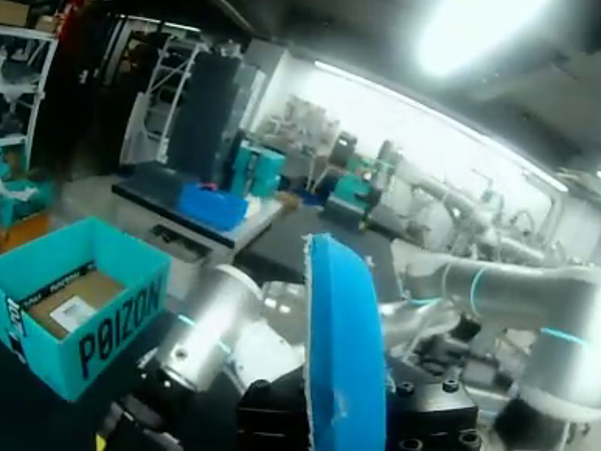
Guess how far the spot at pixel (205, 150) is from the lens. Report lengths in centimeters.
182.3 cm
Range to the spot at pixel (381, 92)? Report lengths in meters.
5.281 m
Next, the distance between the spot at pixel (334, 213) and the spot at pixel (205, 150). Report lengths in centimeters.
102.9 cm
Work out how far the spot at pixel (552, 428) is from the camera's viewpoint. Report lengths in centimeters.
132.6 cm
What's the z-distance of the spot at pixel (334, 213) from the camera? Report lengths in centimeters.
236.0 cm
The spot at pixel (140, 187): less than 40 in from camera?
no
